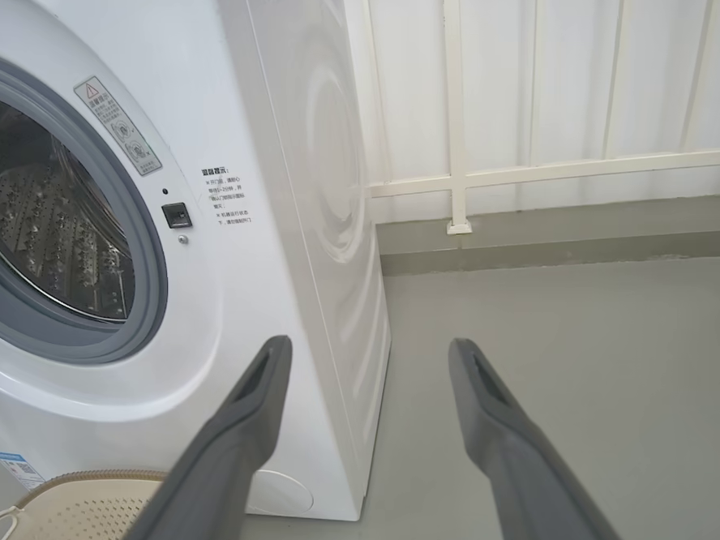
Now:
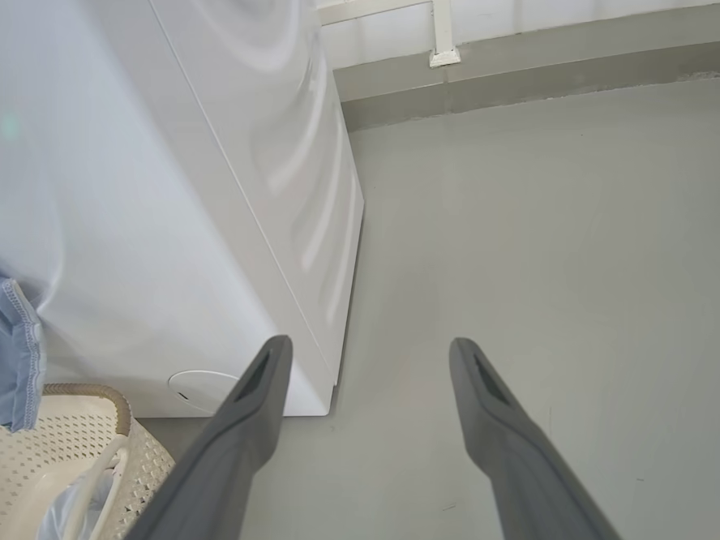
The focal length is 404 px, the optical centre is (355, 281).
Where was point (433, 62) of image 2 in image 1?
[450, 230]
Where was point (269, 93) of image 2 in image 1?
[346, 273]
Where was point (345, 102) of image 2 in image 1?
[382, 255]
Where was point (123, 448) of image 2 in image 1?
hidden
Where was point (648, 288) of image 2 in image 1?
[624, 434]
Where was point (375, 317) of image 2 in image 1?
[398, 440]
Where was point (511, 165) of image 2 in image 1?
[513, 319]
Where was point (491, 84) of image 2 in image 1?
[497, 252]
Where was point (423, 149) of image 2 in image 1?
[441, 298]
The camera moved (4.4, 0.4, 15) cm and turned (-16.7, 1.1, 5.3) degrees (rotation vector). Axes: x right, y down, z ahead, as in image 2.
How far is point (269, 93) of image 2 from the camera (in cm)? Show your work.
Same point in image 1: (346, 273)
Lens distortion: small
Without the rotation = (346, 273) rotated by (16.7, -1.1, -5.3) degrees = (331, 152)
Parallax in x = 331 - 269 = 62 px
Pixels from centre = 331 - 355 = -24 px
Depth = (focal length * move right - pixels from centre * move ahead) / parallax = (404 * 4.4 - (-24) * 15) / 62 = (1777.6 - (-360)) / 62 = 2137.6 / 62 = 34.5 cm
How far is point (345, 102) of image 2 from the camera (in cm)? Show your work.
Same point in image 1: (382, 255)
Lens distortion: small
Without the rotation = (382, 255) rotated by (16.7, -1.1, -5.3) degrees = (367, 129)
Parallax in y = 129 - 102 = 27 px
Pixels from centre = 129 - 281 = -152 px
Depth = (focal length * move down - pixels from centre * move ahead) / parallax = (404 * 0.4 - (-152) * 15) / 27 = (161.6 - (-2280)) / 27 = 2441.6 / 27 = 90.4 cm
